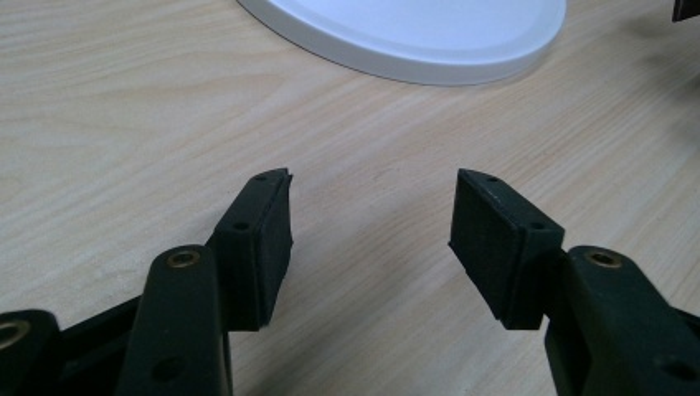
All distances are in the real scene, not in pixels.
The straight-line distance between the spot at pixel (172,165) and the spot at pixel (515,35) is 174 millimeters.
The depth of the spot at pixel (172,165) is 121 millimeters.
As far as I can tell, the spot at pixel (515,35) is 182 millimeters from the camera.
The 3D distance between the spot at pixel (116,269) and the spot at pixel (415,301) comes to 90 millimeters.
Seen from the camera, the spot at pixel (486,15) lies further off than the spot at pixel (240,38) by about 30 millimeters.
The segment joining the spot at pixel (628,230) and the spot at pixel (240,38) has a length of 184 millimeters.
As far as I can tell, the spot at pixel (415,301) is 115 millimeters from the camera.
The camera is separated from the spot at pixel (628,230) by 148 millimeters.
